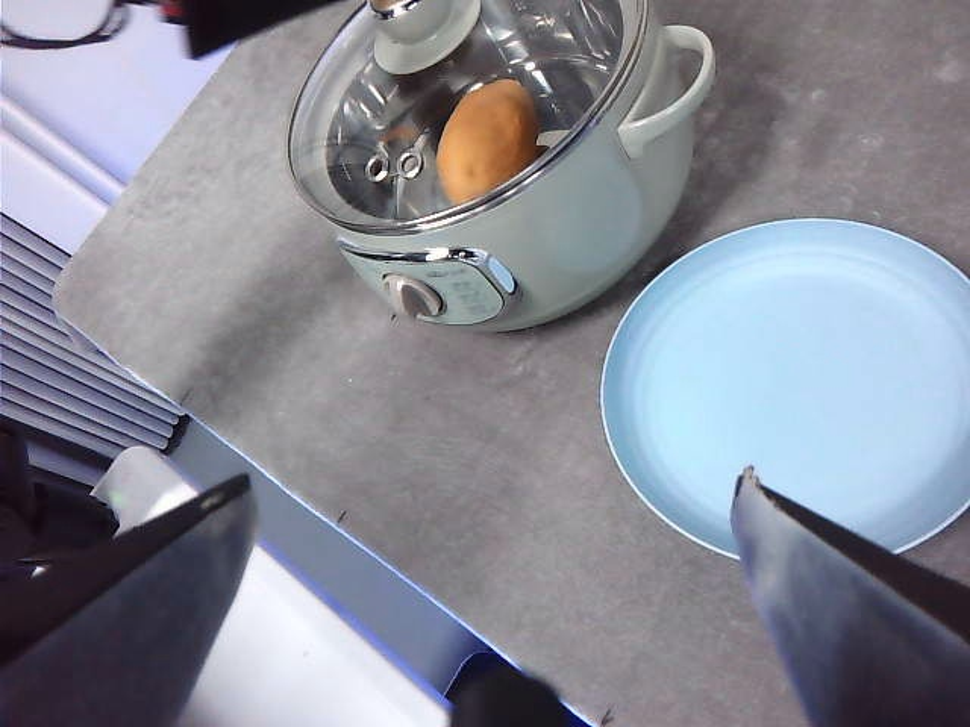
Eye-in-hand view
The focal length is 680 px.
Is the claim 'the light blue plate at [796, 349] is not on the right side of the photo' correct?
Answer: no
Suppose the image is mirrored across its vertical midline. Is the light blue plate at [796, 349] then left or right of centre?
Answer: left
